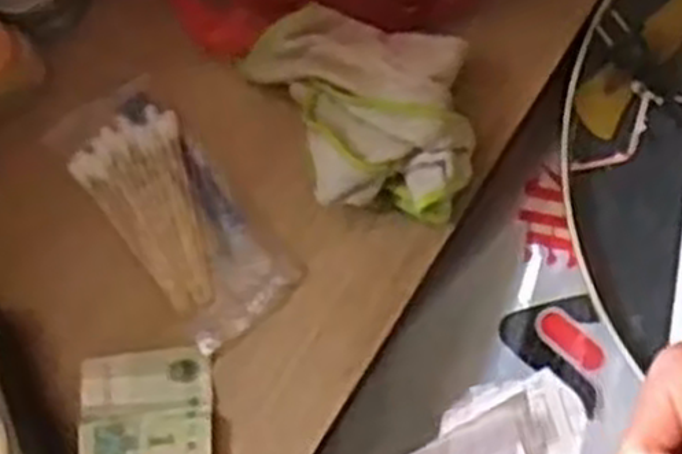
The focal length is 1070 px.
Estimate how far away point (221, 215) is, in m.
0.575
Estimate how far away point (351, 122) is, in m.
0.545
